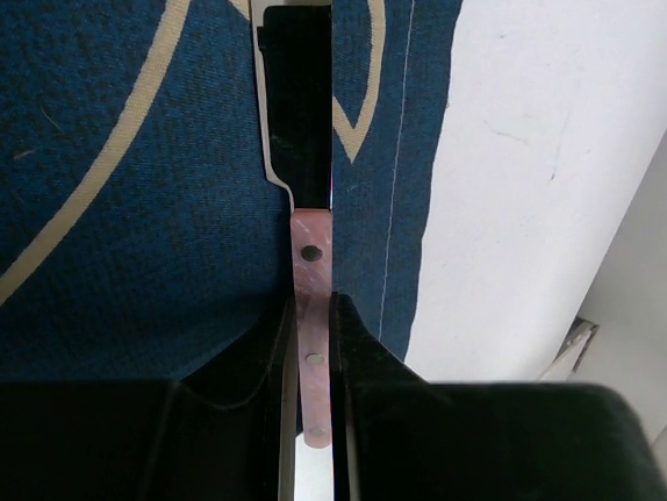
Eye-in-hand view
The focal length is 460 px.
Depth estimate for the surface at (330, 28), please. Roughly is fine. Answer in a sentence. -> The surface at (330, 28) has a depth from the camera of 0.10 meters.
farther from camera: the surface at (532, 87) or the surface at (314, 205)? Answer in a sentence. -> Between the surface at (314, 205) and the surface at (532, 87), the one that lies farther from the camera is the surface at (532, 87).
Between the surface at (150, 59) and the surface at (532, 87), how far is it? Roughly is fine. Answer in a sentence. -> The straight-line distance between the surface at (532, 87) and the surface at (150, 59) is 0.16 meters.
camera to the surface at (150, 59) distance pls
Roughly is fine. Answer in a sentence. -> In this image, the depth of the surface at (150, 59) is roughly 0.08 meters.
